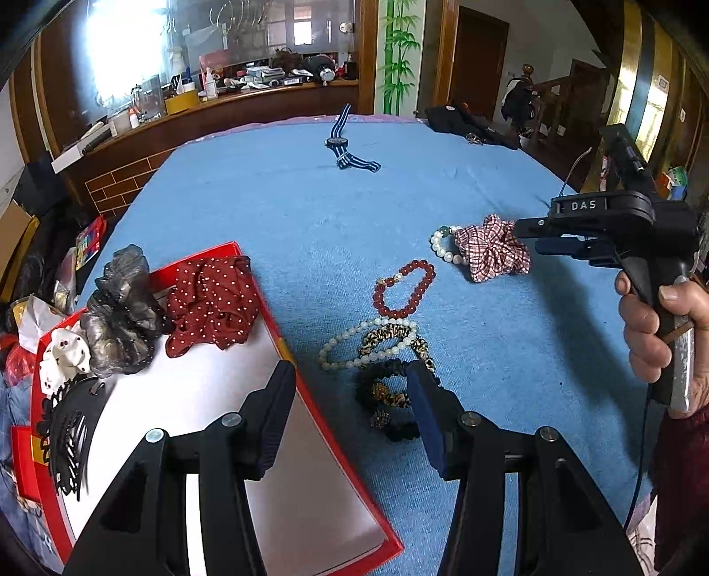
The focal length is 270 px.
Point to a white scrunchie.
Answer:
(64, 355)

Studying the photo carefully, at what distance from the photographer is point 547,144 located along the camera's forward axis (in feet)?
7.030

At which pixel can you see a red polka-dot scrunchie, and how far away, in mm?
(213, 301), 169 mm

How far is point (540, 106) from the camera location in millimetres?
1915

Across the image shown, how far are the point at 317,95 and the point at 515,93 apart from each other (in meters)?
2.518

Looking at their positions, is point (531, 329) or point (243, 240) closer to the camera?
point (531, 329)

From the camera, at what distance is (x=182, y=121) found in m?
0.570

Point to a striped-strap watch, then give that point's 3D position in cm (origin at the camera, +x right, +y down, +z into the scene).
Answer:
(342, 152), at (-1.7, -24.5, 41.7)

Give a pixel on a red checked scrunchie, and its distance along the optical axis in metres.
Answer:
(492, 253), 0.230 metres

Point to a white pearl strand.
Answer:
(355, 346)

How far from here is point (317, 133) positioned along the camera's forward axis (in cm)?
50.5

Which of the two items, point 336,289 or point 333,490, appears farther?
point 336,289

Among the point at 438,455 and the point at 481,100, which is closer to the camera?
the point at 438,455

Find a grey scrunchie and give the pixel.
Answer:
(120, 310)

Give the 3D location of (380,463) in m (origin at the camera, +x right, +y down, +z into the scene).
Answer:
(0.018, 0.105, 0.148)

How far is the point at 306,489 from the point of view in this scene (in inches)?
5.16

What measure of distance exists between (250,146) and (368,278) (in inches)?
16.53

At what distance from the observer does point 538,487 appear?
45 mm

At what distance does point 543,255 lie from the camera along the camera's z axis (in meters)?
0.278

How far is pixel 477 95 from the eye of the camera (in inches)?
128.15

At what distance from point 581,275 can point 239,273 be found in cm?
38.5

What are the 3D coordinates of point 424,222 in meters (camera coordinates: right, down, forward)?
(0.084, -0.087, 0.305)

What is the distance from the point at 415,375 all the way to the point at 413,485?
95mm
